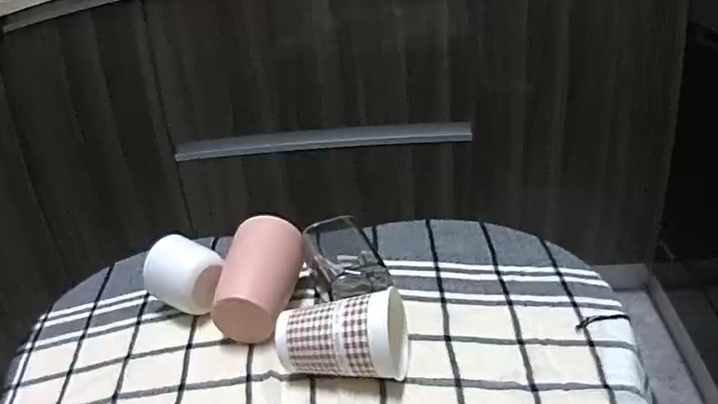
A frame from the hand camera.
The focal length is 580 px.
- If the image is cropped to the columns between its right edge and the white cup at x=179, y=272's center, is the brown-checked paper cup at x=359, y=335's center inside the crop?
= yes
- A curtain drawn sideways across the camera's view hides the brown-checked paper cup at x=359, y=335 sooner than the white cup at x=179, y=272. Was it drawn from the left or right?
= right
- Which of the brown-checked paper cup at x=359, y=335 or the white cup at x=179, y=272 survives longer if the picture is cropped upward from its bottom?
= the white cup
